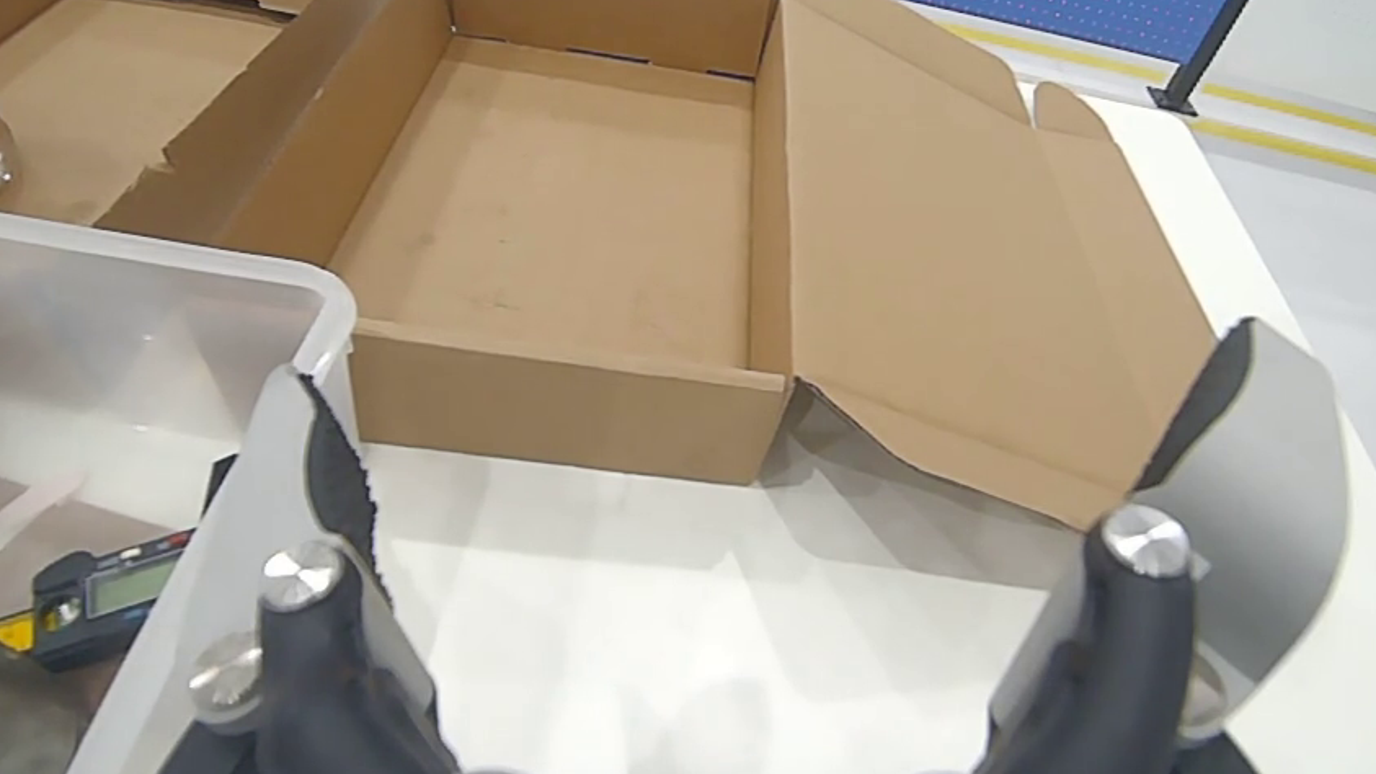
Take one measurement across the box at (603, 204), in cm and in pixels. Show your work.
Physical size ≈ 51.9 cm
Edges: (172, 152), (1180, 274)
Apparent size = √((1180 - 172)² + (274 - 152)²) = 1015 px
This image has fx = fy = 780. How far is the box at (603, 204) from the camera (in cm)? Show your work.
Distance = focal length · physical size / apparent size = 780 · 51.9 / 1015 = 39.9 cm
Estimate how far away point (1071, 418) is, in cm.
34.2
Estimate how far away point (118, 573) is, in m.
0.240
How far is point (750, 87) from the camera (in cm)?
52.1
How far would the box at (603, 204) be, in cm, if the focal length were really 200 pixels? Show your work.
Distance = focal length · physical size / apparent size = 200 · 51.9 / 1015 = 10.2 cm
